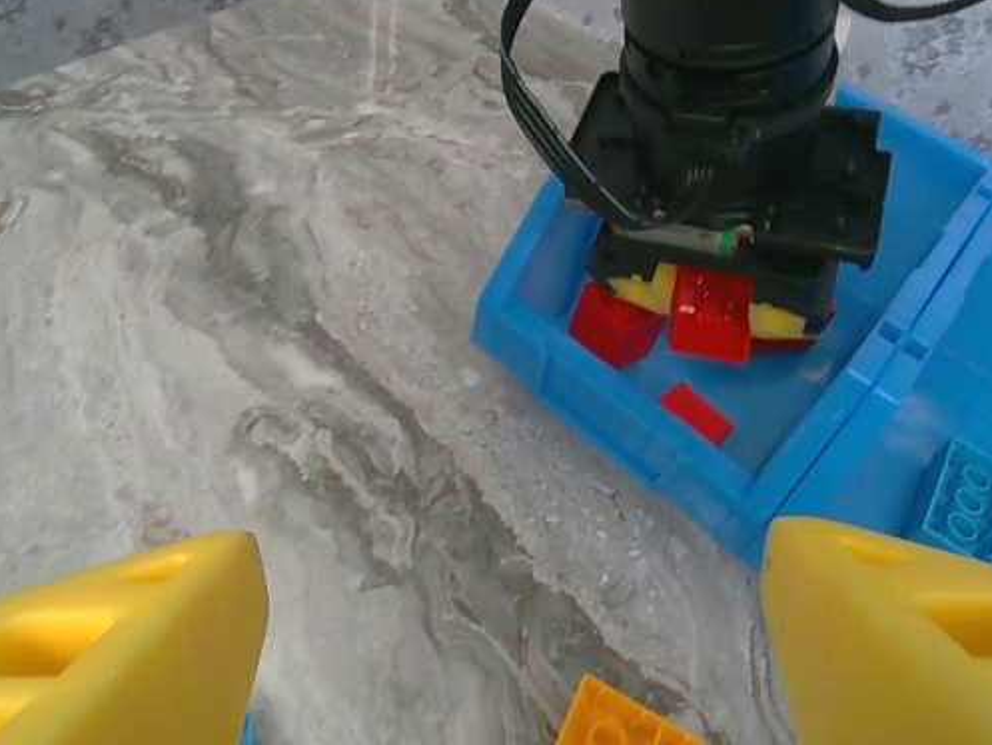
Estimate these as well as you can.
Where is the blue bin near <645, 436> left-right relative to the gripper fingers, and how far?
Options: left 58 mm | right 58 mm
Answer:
right 58 mm
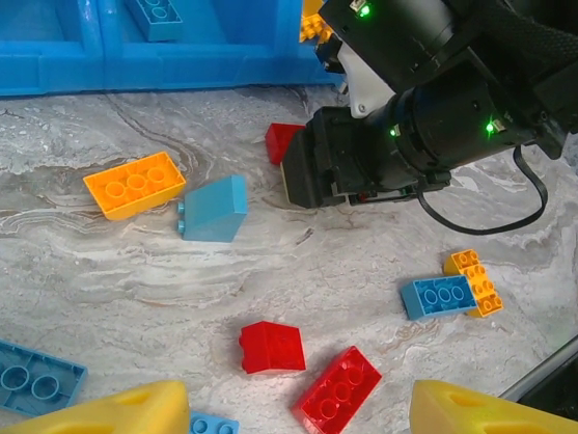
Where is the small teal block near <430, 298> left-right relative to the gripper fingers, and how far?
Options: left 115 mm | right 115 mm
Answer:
right 115 mm
